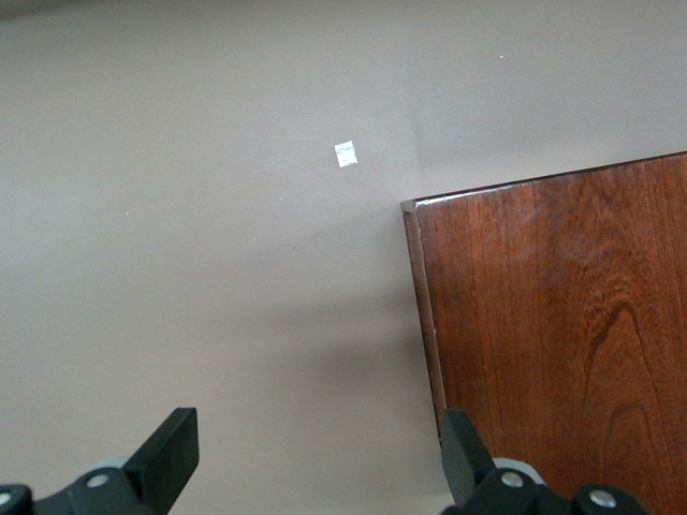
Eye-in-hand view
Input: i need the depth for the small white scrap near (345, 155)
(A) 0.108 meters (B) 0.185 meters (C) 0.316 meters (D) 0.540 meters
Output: (D)
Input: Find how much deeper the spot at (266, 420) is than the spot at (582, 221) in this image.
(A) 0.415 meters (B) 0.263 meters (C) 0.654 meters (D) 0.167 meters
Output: (B)
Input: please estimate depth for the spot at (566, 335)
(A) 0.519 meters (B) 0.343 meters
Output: (B)
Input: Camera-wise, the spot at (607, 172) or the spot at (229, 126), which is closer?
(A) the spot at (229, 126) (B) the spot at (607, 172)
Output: (B)
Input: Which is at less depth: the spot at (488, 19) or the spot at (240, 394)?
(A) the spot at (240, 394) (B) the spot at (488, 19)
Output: (B)
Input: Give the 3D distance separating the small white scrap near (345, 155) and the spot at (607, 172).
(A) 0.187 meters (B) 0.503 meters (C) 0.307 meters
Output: (C)
